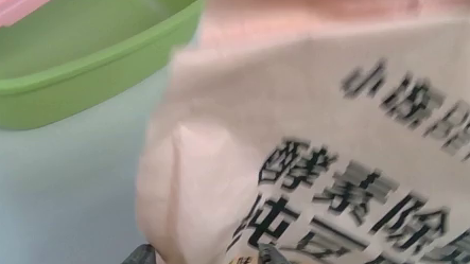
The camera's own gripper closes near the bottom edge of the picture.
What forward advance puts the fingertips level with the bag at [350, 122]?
1.2 inches
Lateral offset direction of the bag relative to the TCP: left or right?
right
